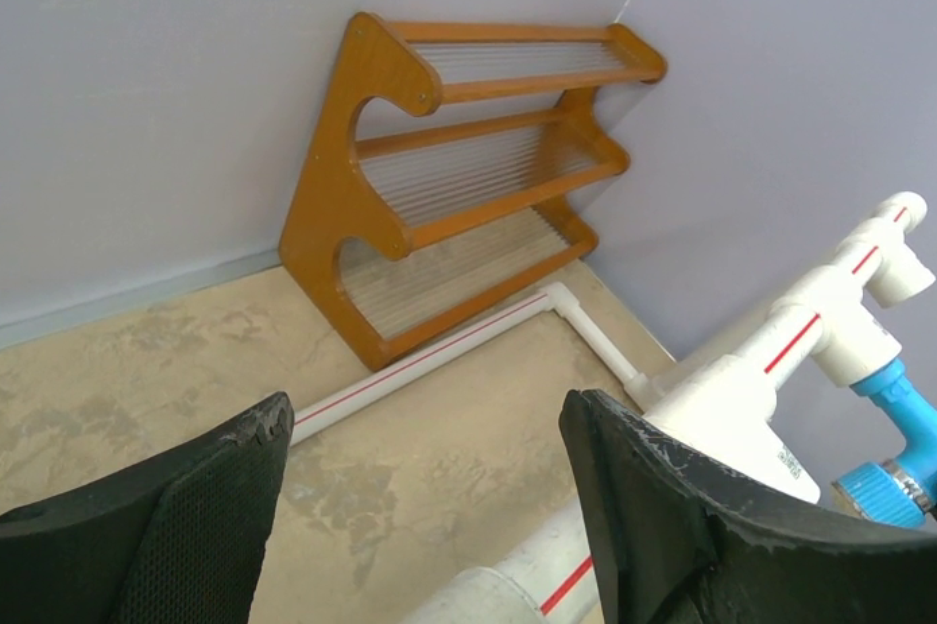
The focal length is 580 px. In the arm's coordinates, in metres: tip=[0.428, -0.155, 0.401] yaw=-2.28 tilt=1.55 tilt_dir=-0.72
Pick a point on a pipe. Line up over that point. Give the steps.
Pipe: at (525, 585)
Where the gripper would land: below the picture
Gap right in the picture ≈ 0.028 m
Gap up in the picture ≈ -0.038 m (as if seen from straight overhead; perspective puts the point's pixel above the landing spot)
Picture right, in the arm's axes = (cos(yaw), sin(yaw)) = (cos(-2.28), sin(-2.28)) = (-0.651, -0.759)
Picture up, in the arm's axes = (-sin(yaw), cos(yaw)) = (0.759, -0.651)
Move = gap right × picture right + gap up × picture up = 0.028 × (-0.651, -0.759) + (-0.038) × (0.759, -0.651) = (-0.047, 0.003) m
New position = tip + move = (0.428, -0.155) + (-0.047, 0.003) = (0.381, -0.152) m
Distance to move = √((-0.047)² + 0.003²) = 0.047 m
Lined up already (within 0.02 m)? 0.047 ≥ 0.02, so no
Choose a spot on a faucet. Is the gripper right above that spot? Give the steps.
Faucet: at (921, 442)
Where the gripper would land: below the picture
Gap right in the picture ≈ 0.271 m
Gap up in the picture ≈ 0.060 m
Picture right, in the arm's axes = (cos(yaw), sin(yaw)) = (cos(-2.28), sin(-2.28)) = (-0.651, -0.759)
Picture up, in the arm's axes = (-sin(yaw), cos(yaw)) = (0.759, -0.651)
Move = gap right × picture right + gap up × picture up = 0.271 × (-0.651, -0.759) + 0.060 × (0.759, -0.651) = (-0.131, -0.245) m
New position = tip + move = (0.428, -0.155) + (-0.131, -0.245) = (0.297, -0.400) m
Distance to move = √((-0.131)² + (-0.245)²) = 0.278 m
Lined up (within 0.02 m)? 0.278 ≥ 0.02, so no
